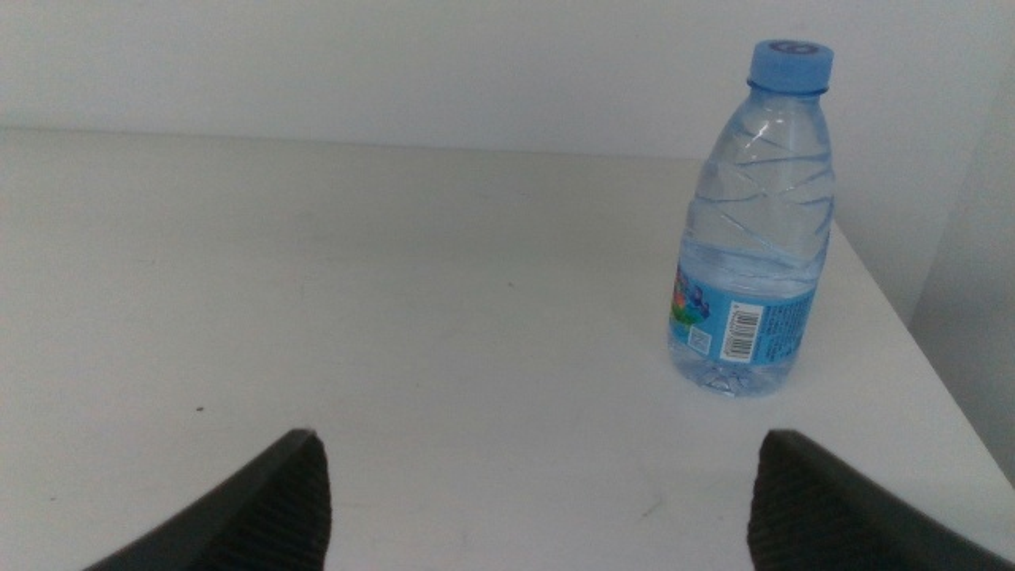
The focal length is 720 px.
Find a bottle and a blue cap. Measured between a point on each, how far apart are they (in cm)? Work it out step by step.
Bottle: pixel (758, 213), depth ≈ 31.4 cm
Blue cap: pixel (790, 64), depth ≈ 28.7 cm
Gap in the image plane ≈ 5.7 cm
Depth gap = 31.4 − 28.7 = 2.7 cm
Straight-line distance = √(gap in the image plane² + depth gap²) = √(5.7² + 2.7²) = 6.3 cm
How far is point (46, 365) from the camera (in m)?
0.370
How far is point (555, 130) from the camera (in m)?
0.622
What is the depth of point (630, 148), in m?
0.627
